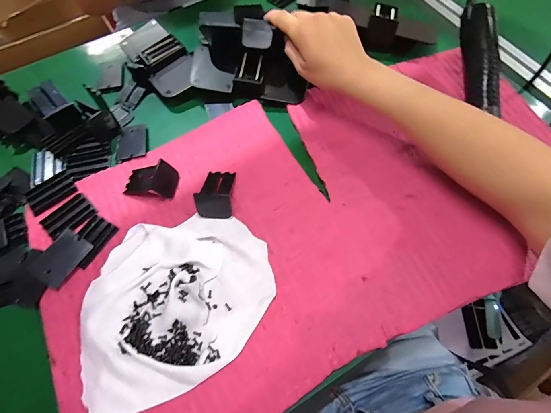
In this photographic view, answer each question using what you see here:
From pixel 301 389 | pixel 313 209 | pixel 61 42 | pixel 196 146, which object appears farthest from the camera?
pixel 61 42

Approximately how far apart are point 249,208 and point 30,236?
244 millimetres

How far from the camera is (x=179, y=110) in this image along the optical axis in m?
0.420

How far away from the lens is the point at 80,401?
269 millimetres

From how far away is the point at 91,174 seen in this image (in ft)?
1.228

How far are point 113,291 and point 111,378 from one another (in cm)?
7.8

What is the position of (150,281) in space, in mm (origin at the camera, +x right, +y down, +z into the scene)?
(-129, 77, 313)

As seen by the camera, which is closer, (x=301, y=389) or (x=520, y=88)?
(x=301, y=389)

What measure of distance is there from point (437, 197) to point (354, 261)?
0.124 metres

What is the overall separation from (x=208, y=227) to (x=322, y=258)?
12.8cm

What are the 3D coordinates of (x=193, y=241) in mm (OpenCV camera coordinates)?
(-88, 38, 325)

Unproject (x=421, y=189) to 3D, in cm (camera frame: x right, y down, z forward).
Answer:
(16.8, -1.9, 34.9)

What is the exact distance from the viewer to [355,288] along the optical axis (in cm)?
30.8

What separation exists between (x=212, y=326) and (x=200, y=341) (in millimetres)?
16

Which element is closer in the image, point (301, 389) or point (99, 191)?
point (301, 389)

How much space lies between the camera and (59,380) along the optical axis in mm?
278

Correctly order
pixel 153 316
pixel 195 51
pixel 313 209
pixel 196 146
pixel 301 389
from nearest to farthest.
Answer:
pixel 301 389 → pixel 153 316 → pixel 313 209 → pixel 196 146 → pixel 195 51

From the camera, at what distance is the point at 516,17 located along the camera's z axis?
3.998 ft

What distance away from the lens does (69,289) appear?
0.313 metres

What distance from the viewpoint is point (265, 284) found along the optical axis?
309 millimetres

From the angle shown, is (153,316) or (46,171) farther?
(46,171)

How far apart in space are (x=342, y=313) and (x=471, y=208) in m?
0.187

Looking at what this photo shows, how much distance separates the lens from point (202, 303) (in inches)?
11.70
